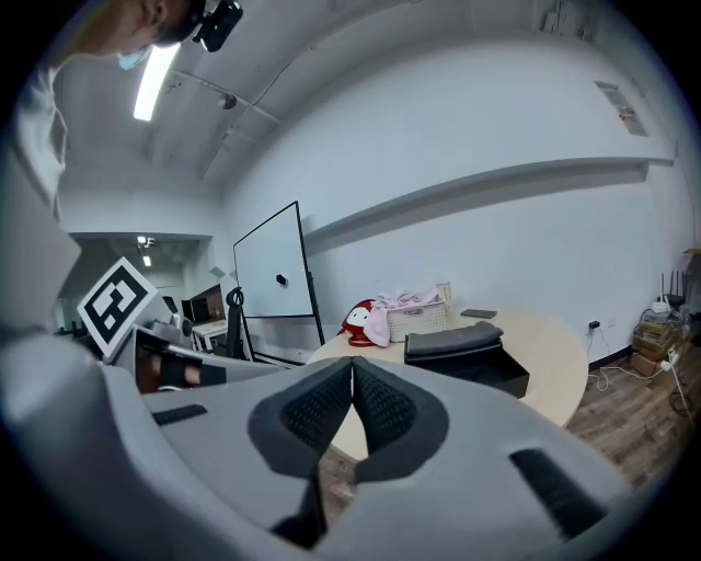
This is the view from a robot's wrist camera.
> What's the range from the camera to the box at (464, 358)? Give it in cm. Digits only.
32.2
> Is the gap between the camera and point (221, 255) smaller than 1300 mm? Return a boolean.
false
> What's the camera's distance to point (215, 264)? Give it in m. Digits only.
2.058
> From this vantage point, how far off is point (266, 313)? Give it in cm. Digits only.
145.2
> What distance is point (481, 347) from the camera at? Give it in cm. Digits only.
30.9
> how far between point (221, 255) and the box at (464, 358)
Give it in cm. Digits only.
295.3
